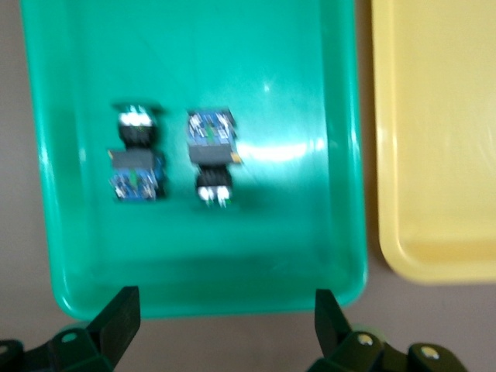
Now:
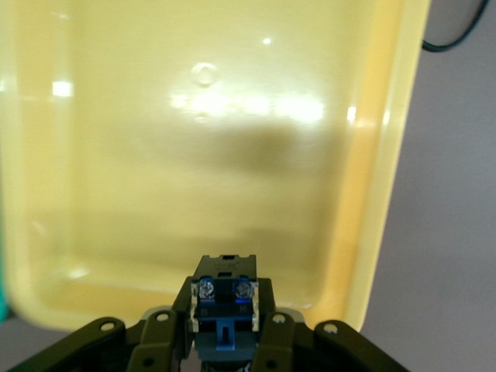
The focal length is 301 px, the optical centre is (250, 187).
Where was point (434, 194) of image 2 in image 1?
out of view
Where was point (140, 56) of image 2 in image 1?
[468, 21]
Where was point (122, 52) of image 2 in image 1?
[451, 21]
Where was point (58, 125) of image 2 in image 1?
[395, 93]
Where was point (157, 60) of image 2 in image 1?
[484, 22]
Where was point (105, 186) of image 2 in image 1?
[439, 142]
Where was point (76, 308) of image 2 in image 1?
[439, 261]
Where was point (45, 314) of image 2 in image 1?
[417, 269]
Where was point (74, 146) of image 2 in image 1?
[409, 109]
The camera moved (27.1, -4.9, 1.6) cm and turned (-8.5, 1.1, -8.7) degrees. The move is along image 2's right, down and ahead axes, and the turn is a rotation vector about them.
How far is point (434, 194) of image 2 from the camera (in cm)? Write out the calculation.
In image 1: out of view, so can't triangulate
Depth by eye ≈ 22.3 cm
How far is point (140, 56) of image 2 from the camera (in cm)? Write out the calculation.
In image 1: (468, 21)
Lens distortion: small
Without the rotation = (468, 21) rotated by (8.5, -1.1, 8.7) degrees = (506, -1)
Parallax in x = 506 − 140 = 366 px
Pixels from centre = 506 − 250 = 256 px
Depth = (focal length × move right − pixels from centre × move ahead) ÷ parallax = (301 × 27.1 − 256 × 1.6) ÷ 366 = (8157.1 − 409.6) ÷ 366 = 7747.5 ÷ 366 = 21.2 cm
